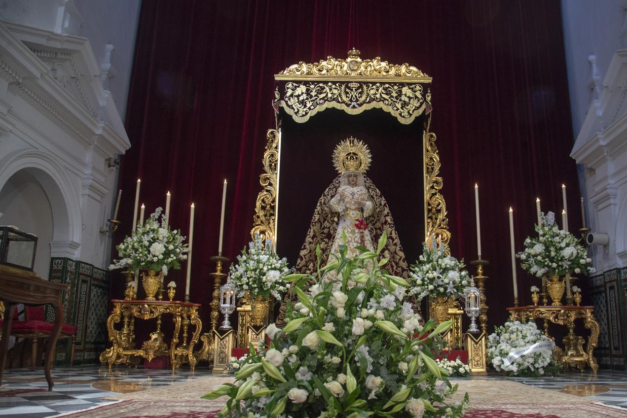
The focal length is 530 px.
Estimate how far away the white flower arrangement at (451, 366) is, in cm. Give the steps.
Edge pixels: (438, 366), (468, 366)
Actual size ≈ 33.0 cm
Size in the image = 468 - 438 = 30 px
Distance from the camera = focal length * actual size / size in the image = 530 * 33.0 / 30 = 583.0 cm
